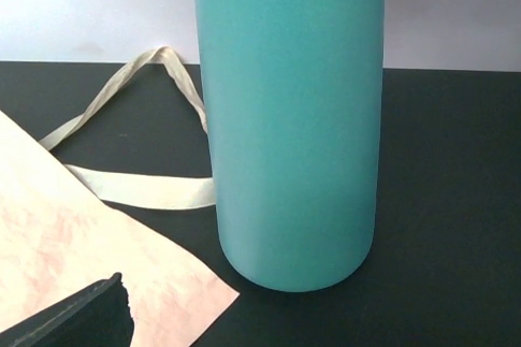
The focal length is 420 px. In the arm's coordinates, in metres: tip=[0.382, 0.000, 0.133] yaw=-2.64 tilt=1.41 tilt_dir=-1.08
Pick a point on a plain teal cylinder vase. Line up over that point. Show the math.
Plain teal cylinder vase: at (292, 91)
Where the gripper would land: below the picture
Offset right in the picture ≈ -0.013 m
Offset up in the picture ≈ 0.095 m
Picture right, in the arm's axes = (cos(yaw), sin(yaw)) = (cos(-2.64), sin(-2.64)) = (-0.877, -0.481)
Picture up, in the arm's axes = (-sin(yaw), cos(yaw)) = (0.481, -0.877)
Move = offset right × picture right + offset up × picture up = -0.013 × (-0.877, -0.481) + 0.095 × (0.481, -0.877) = (0.057, -0.077) m
New position = tip + move = (0.382, 0.000) + (0.057, -0.077) = (0.439, -0.077) m
Length of the move = √(0.057² + (-0.077)²) = 0.096 m
Already lined up (within 0.02 m)? 0.096 ≥ 0.02, so no
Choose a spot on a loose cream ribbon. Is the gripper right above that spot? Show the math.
Loose cream ribbon: at (147, 188)
Where the gripper would land: below the picture
Offset right in the picture ≈ -0.124 m
Offset up in the picture ≈ 0.175 m
Picture right, in the arm's axes = (cos(yaw), sin(yaw)) = (cos(-2.64), sin(-2.64)) = (-0.877, -0.481)
Picture up, in the arm's axes = (-sin(yaw), cos(yaw)) = (0.481, -0.877)
Move = offset right × picture right + offset up × picture up = -0.124 × (-0.877, -0.481) + 0.175 × (0.481, -0.877) = (0.193, -0.094) m
New position = tip + move = (0.382, 0.000) + (0.193, -0.094) = (0.575, -0.094) m
Length of the move = √(0.193² + (-0.094)²) = 0.215 m
Lined up (within 0.02 m)? 0.215 ≥ 0.02, so no
